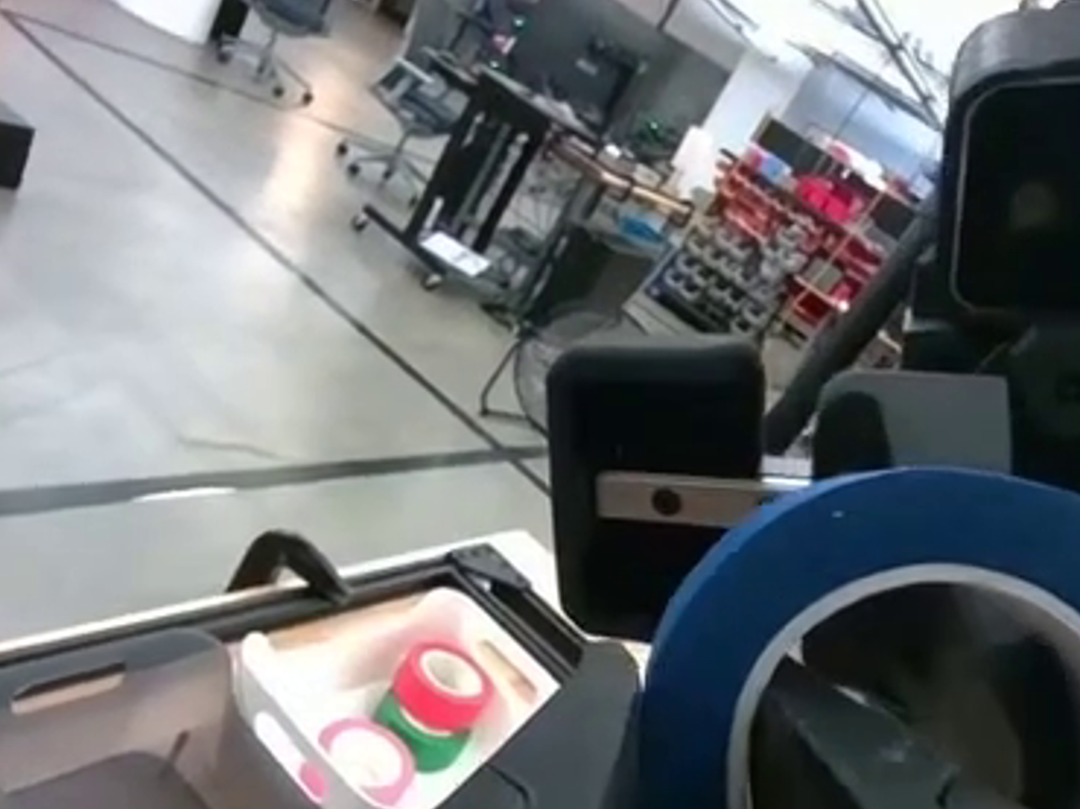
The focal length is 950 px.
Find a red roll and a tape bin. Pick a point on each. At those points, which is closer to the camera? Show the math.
Red roll: at (439, 681), depth ≈ 64.0 cm
Tape bin: at (115, 766), depth ≈ 50.7 cm
Comparison: 50.7 < 64.0
Closer to the camera: tape bin
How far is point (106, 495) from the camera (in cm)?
224.8
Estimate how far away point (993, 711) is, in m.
0.117
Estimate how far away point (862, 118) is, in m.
4.737
